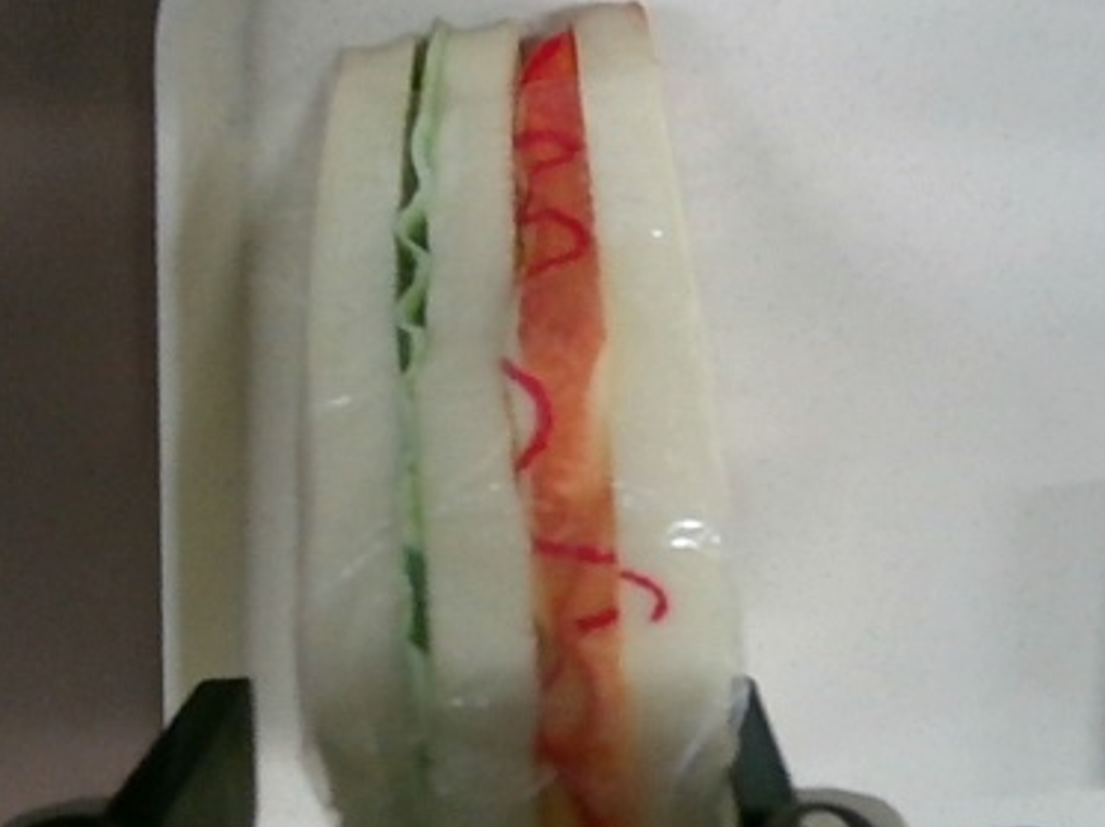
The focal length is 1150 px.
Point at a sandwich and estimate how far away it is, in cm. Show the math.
Pixel: (472, 508)
Opposite edges: (309, 493), (724, 493)
Span in pixels = 724 − 309 = 415 px
True span ≈ 4.7 cm
Depth = focal length × true span / span in pixels = 1150 × 4.7 / 415 = 13.0 cm
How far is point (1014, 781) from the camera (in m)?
0.248
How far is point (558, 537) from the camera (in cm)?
12.4
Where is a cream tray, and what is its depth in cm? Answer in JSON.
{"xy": [952, 152], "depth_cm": 19.9}
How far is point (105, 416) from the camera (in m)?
0.192
